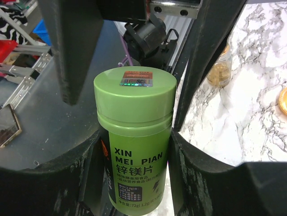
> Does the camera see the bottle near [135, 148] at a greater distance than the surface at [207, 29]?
yes
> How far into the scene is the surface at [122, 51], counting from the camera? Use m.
0.563m
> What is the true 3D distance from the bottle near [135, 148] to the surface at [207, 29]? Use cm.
7.3cm
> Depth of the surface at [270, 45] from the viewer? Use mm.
397mm
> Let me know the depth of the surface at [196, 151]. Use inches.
3.7in
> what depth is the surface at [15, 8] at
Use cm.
162.0cm
